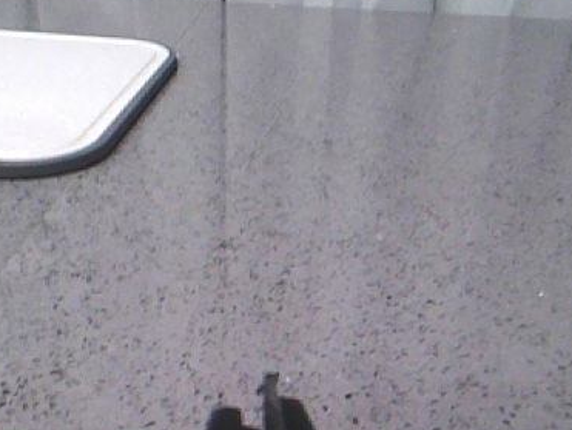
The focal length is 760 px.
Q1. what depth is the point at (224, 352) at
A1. 25.4 cm.

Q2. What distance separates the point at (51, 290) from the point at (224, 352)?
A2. 7.5 cm.

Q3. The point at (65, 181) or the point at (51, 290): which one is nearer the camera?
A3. The point at (51, 290).

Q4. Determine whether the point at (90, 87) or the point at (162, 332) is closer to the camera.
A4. The point at (162, 332).

